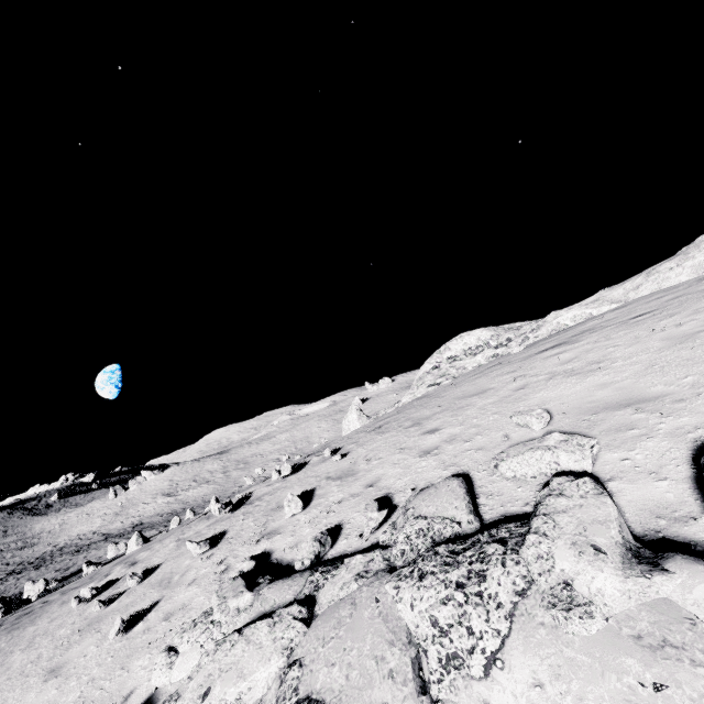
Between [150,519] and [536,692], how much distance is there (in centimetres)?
6021

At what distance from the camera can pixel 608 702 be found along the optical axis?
218 centimetres

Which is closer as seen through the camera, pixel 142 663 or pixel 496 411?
pixel 142 663

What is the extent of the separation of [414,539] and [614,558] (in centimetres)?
219

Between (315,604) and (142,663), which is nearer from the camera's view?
(315,604)

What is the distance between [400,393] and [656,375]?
70224 mm

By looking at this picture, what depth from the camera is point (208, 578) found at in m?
6.81

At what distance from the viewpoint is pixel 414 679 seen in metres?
2.94

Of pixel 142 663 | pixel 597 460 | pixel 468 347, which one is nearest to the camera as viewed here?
pixel 597 460

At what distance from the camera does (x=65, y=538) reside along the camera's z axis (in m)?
57.6

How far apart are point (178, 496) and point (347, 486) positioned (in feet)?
211

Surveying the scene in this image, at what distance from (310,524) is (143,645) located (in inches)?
124

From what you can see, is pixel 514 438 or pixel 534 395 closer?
pixel 514 438

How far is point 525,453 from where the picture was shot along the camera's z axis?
4863 mm

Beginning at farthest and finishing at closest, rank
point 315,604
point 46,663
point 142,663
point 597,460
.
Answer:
point 46,663 → point 142,663 → point 597,460 → point 315,604

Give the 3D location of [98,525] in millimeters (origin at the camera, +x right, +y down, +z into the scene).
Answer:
(-42543, 29070, 59062)

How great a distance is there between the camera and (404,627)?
3.36 m

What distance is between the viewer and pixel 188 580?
7129 mm

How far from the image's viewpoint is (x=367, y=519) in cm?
555

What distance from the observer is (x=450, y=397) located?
10398 mm

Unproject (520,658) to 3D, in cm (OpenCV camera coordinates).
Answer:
(126, 229, 263)

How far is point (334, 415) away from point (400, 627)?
7741cm

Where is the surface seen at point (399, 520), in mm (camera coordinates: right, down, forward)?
(691, 2440, 5086)
